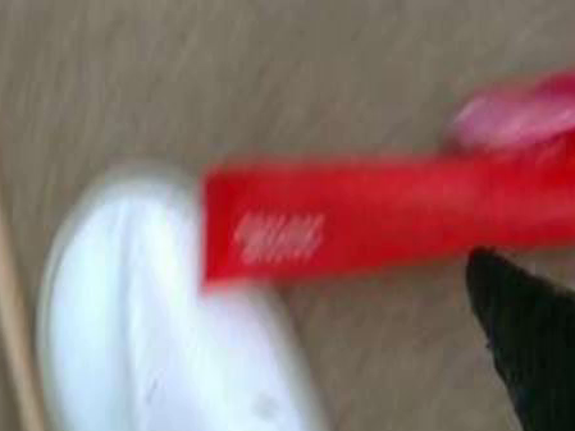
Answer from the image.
Say the depth of the point at (424, 256). Measure in metres.
The point at (424, 256) has a depth from the camera of 0.26 m.
What's the camera's distance to the point at (112, 187) (metres)?
The point at (112, 187) has a depth from the camera of 0.27 m.
Tell me how far into the scene the point at (471, 356) sits, measured from the camera. Measure in metres.
Seen from the camera, the point at (471, 356) lies at a depth of 0.27 m.
Is the point at (101, 412) less than 0.4 m from the camera? (Y/N)
Y
how far away is the point at (418, 261) from the camera in this shot
Measure in metres.
The distance between the lens and the point at (418, 261) is 0.27 m.
distance from camera to the point at (414, 207) (metres)?
The range from the camera to the point at (414, 207) is 0.26 m.
Tell me the distance between the point at (418, 261) and the point at (101, 412). Measure in metres.
A straight line from the point at (418, 261) to the point at (101, 412) would be 0.14 m long.
